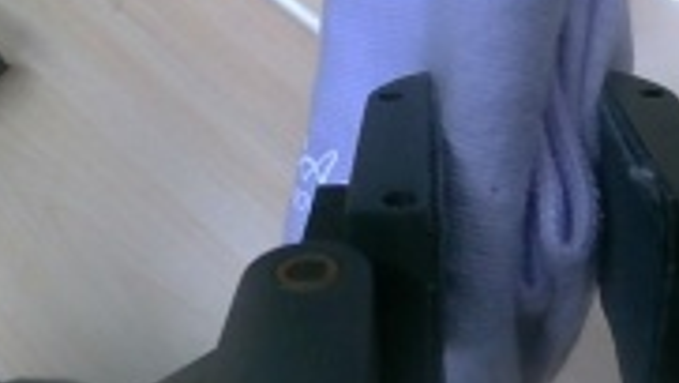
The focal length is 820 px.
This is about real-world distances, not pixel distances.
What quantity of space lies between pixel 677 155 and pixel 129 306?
26.1 cm

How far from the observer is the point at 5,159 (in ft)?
1.105

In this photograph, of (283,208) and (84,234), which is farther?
(84,234)

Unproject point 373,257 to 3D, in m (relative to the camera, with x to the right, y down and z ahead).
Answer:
(0.003, 0.006, 0.075)

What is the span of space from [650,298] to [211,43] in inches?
9.13

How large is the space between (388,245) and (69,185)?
10.62 inches

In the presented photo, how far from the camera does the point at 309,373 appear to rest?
2.36 inches

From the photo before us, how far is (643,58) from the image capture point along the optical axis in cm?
21.7

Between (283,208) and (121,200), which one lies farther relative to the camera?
(121,200)

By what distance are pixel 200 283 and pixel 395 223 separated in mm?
231

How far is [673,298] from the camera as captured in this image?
7.3 centimetres

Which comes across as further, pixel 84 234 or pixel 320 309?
pixel 84 234

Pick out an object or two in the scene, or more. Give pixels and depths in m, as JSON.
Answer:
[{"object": "rolled lavender cloth", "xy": [474, 20], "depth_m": 0.084}]

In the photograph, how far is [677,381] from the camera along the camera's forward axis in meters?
0.077

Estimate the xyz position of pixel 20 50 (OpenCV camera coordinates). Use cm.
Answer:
(-12.3, -5.6, 33.1)

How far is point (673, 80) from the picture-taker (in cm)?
21.4

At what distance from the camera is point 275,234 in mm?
281

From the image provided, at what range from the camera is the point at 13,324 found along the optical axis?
1.113ft
